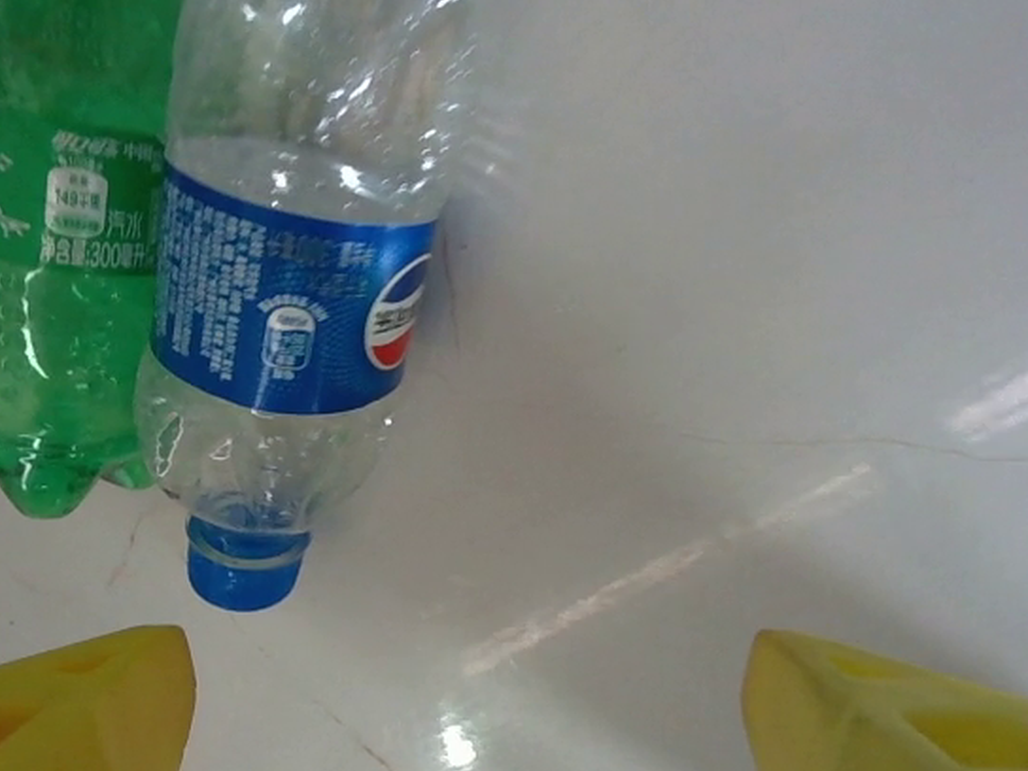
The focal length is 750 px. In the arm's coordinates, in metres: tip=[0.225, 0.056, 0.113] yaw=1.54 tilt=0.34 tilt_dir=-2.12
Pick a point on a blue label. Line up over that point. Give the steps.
Blue label: pixel (284, 310)
Going straight down, the gripper lands at: (586, 421)
Gap right in the picture ≈ -0.050 m
Gap up in the picture ≈ 0.034 m
Picture right, in the arm's axes = (cos(yaw), sin(yaw)) = (cos(1.54), sin(1.54)) = (0.031, 1.000)
Picture up, in the arm's axes = (-sin(yaw), cos(yaw)) = (-1.000, 0.031)
Move = gap right × picture right + gap up × picture up = -0.050 × (0.031, 1.000) + 0.034 × (-1.000, 0.031) = (-0.036, -0.049) m
Goal = tip + move = (0.225, 0.056) + (-0.036, -0.049) = (0.189, 0.007) m
Distance to move = √((-0.036)² + (-0.049)²) = 0.061 m
Lined up to begin with (within 0.02 m)? 0.061 ≥ 0.02, so no
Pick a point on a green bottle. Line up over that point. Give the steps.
Green bottle: pixel (44, 65)
Going straight down, the gripper lands at: (586, 421)
Gap right in the picture ≈ -0.099 m
Gap up in the picture ≈ 0.079 m
Picture right, in the arm's axes = (cos(yaw), sin(yaw)) = (cos(1.54), sin(1.54)) = (0.031, 1.000)
Picture up, in the arm's axes = (-sin(yaw), cos(yaw)) = (-1.000, 0.031)
Move = gap right × picture right + gap up × picture up = -0.099 × (0.031, 1.000) + 0.079 × (-1.000, 0.031) = (-0.082, -0.097) m
Goal = tip + move = (0.225, 0.056) + (-0.082, -0.097) = (0.143, -0.041) m
Distance to move = √((-0.082)² + (-0.097)²) = 0.127 m
Lined up to begin with (within 0.02 m)? 0.127 ≥ 0.02, so no
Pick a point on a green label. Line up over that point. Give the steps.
Green label: pixel (23, 188)
Going straight down, the gripper lands at: (586, 421)
Gap right in the picture ≈ -0.104 m
Gap up in the picture ≈ 0.057 m
Picture right, in the arm's axes = (cos(yaw), sin(yaw)) = (cos(1.54), sin(1.54)) = (0.031, 1.000)
Picture up, in the arm's axes = (-sin(yaw), cos(yaw)) = (-1.000, 0.031)
Move = gap right × picture right + gap up × picture up = -0.104 × (0.031, 1.000) + 0.057 × (-1.000, 0.031) = (-0.060, -0.102) m
Goal = tip + move = (0.225, 0.056) + (-0.060, -0.102) = (0.165, -0.046) m
Distance to move = √((-0.060)² + (-0.102)²) = 0.118 m
Lined up to begin with (within 0.02 m)? 0.118 ≥ 0.02, so no
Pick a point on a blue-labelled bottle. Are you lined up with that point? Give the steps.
Blue-labelled bottle: pixel (322, 99)
Going straight down, the gripper lands at: (586, 421)
Gap right in the picture ≈ -0.040 m
Gap up in the picture ≈ 0.071 m
Picture right, in the arm's axes = (cos(yaw), sin(yaw)) = (cos(1.54), sin(1.54)) = (0.031, 1.000)
Picture up, in the arm's axes = (-sin(yaw), cos(yaw)) = (-1.000, 0.031)
Move = gap right × picture right + gap up × picture up = -0.040 × (0.031, 1.000) + 0.071 × (-1.000, 0.031) = (-0.072, -0.038) m
Goal = tip + move = (0.225, 0.056) + (-0.072, -0.038) = (0.153, 0.018) m
Distance to move = √((-0.072)² + (-0.038)²) = 0.081 m
Lined up (within 0.02 m)? 0.081 ≥ 0.02, so no
